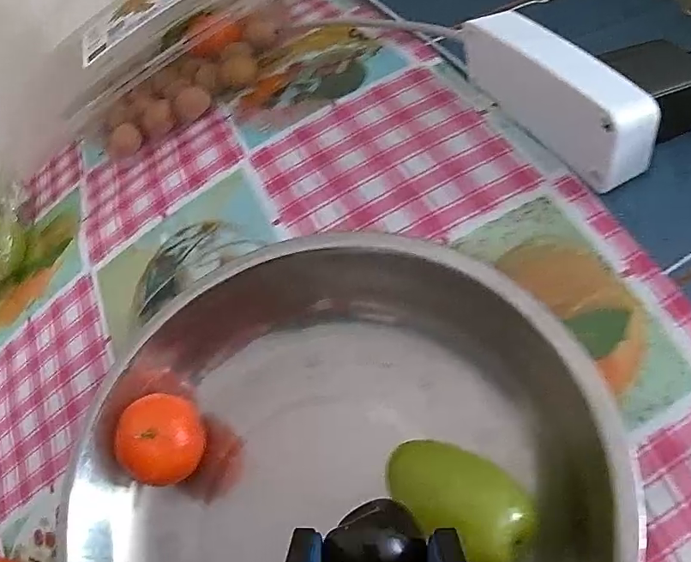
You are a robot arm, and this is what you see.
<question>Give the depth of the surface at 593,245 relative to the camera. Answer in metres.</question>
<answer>~0.215 m</answer>
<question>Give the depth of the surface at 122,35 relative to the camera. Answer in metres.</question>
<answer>~0.313 m</answer>
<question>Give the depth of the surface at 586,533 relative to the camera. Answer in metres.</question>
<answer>~0.142 m</answer>
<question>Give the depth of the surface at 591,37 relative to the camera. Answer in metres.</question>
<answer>~0.295 m</answer>
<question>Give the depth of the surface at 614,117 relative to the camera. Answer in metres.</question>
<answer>~0.193 m</answer>
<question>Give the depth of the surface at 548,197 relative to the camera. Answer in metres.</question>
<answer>~0.235 m</answer>
